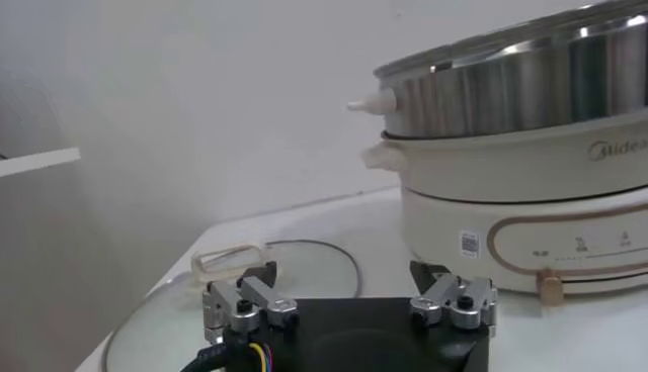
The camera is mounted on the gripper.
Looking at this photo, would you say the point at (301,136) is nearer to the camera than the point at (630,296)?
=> no
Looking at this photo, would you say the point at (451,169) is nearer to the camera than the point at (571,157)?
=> no
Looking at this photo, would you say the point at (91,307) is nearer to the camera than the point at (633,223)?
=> no
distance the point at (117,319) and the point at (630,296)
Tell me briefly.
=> About 36.8 in.
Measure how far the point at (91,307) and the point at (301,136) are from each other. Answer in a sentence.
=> It comes to 25.2 in.
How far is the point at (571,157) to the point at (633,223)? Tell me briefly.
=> Estimated: 2.7 in.
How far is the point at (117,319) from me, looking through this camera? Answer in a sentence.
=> That's 30.9 in.
